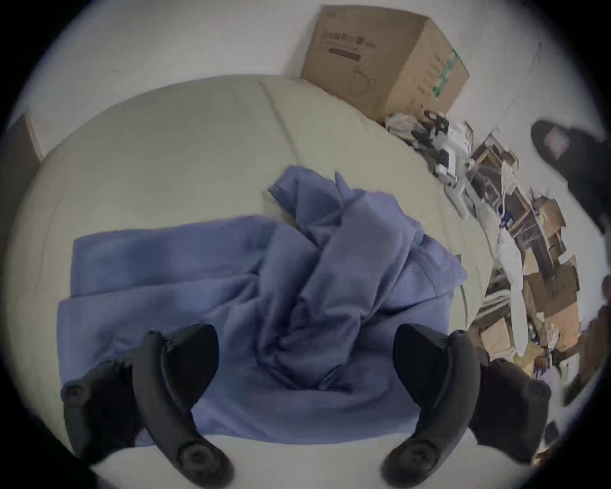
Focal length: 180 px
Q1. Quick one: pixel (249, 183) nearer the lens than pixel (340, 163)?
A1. yes

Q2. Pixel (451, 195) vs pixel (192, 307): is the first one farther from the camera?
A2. yes

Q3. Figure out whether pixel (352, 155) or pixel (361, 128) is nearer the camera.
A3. pixel (352, 155)

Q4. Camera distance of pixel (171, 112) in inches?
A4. approximately 11.0 inches

